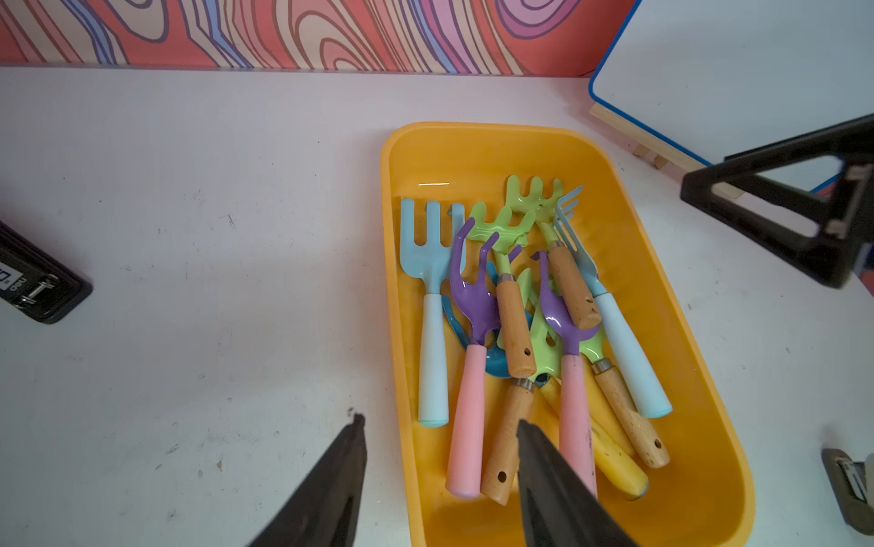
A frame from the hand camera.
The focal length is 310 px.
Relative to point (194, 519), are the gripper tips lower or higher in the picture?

higher

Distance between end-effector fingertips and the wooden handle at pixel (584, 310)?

22.0 cm

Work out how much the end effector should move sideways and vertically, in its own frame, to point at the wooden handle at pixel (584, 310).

right 13.0 cm / down 6.6 cm

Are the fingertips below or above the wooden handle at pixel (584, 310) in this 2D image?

below

